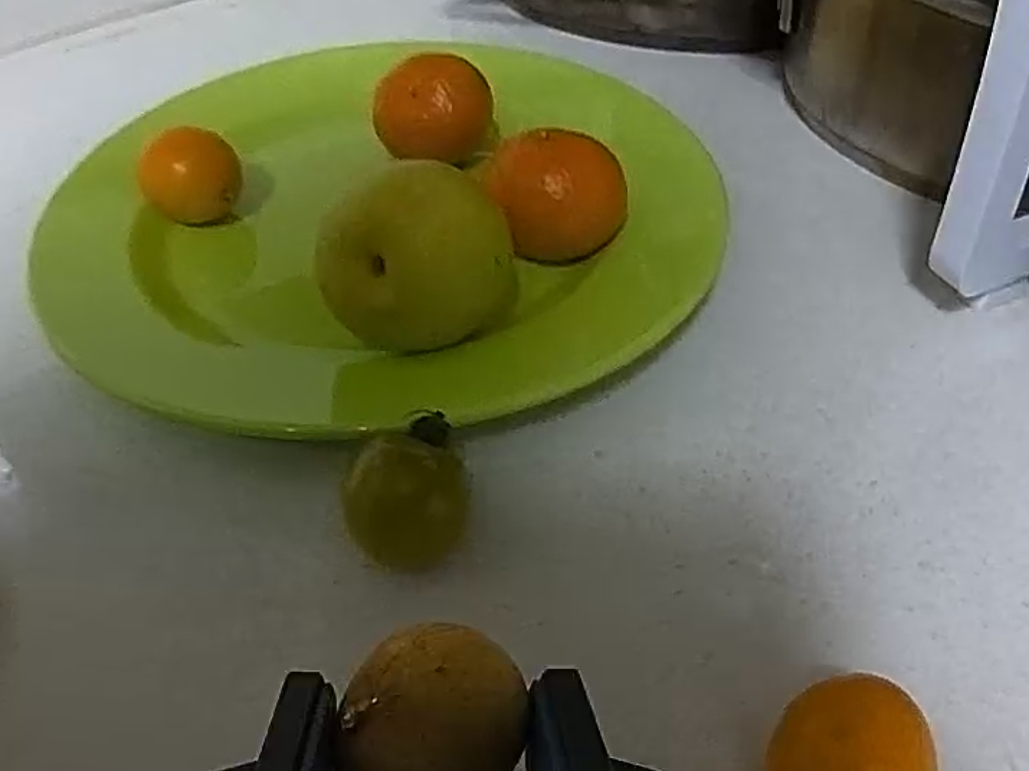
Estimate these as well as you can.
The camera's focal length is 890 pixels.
<question>Filling the blank in 'the orange located at 852,750 is to the ___ of the large green apple located at 413,262', which word makes it false, left or right?</question>
<answer>Left</answer>
<question>For someone behind the camera facing the same way, is the orange located at 852,750 on their right-hand side?</question>
<answer>Yes</answer>
